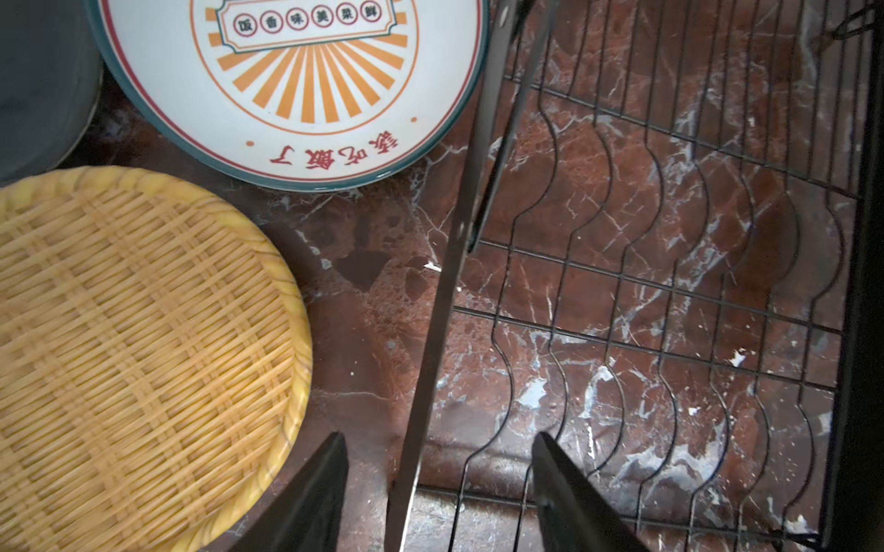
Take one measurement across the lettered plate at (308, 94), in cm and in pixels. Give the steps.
Physical size ≈ 16.9 cm
Edges: (129, 95), (468, 95)
Size in the image = 468 - 129 = 339 px
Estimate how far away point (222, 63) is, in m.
0.171
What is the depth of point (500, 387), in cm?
19.5
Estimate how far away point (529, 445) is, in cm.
19.6
